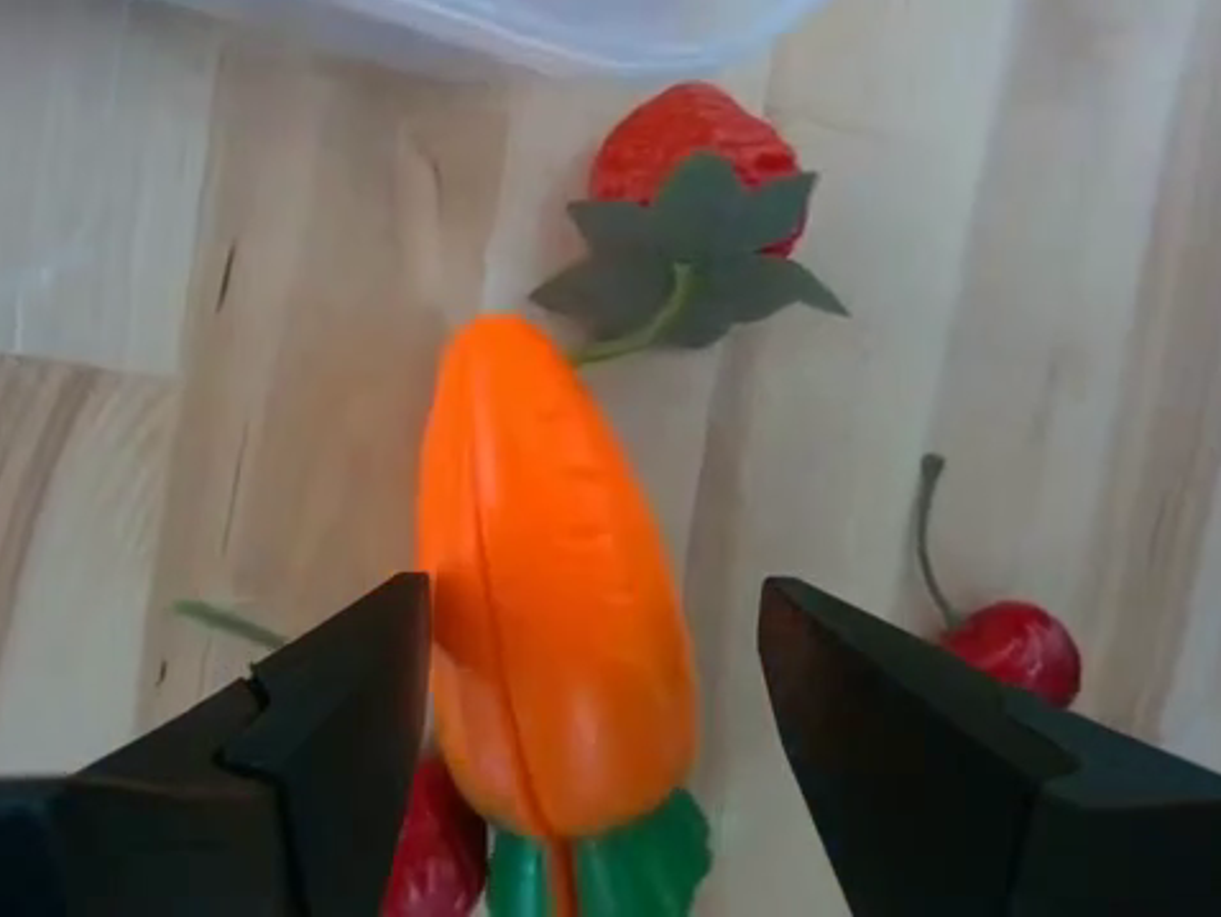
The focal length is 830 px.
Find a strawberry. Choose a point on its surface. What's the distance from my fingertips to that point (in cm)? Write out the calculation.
Where the fingertips would meet: pixel (600, 611), depth ≈ 11.0 cm
Strawberry: pixel (688, 121), depth ≈ 10.7 cm
Forward = object depth - fingertip depth = 10.7 - 11.0 = -0.3 cm
Right of the fingertips ≈ 1.1 cm
Down from the fingertips ≈ -6.4 cm
Total distance = sqrt(forward^2 + right^2 + down^2) = sqrt((-0.3)^2 + 1.1^2 + (-6.4)^2) = 6.5 cm
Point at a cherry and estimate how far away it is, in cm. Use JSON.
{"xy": [1012, 644], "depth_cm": 14.6}
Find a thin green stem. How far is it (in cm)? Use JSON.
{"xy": [609, 351], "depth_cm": 12.8}
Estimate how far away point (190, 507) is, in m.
0.12
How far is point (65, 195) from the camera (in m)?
0.11
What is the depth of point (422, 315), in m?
0.12
